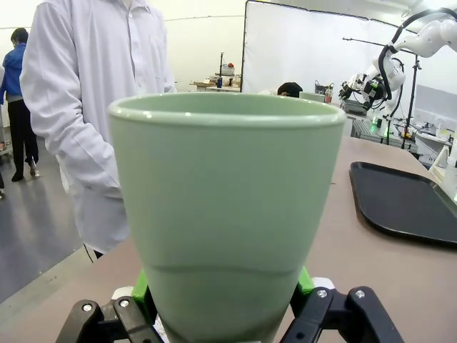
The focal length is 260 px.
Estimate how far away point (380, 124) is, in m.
2.167
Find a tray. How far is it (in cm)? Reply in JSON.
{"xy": [402, 204], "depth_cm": 42.8}
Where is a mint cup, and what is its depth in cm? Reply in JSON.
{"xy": [226, 173], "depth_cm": 5.5}
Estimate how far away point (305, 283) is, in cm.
10.1
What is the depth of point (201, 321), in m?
0.082
